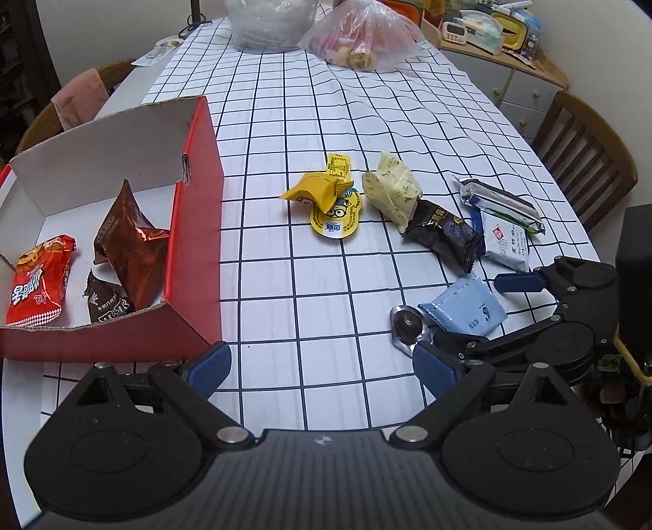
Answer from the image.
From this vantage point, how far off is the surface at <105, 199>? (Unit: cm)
29.8 centimeters

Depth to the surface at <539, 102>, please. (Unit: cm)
74.3 centimeters

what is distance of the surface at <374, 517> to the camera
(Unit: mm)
36 millimeters

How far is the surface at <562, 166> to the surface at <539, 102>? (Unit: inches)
9.6 inches

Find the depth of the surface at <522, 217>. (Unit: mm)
288 millimeters

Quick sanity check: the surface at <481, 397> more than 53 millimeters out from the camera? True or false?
True

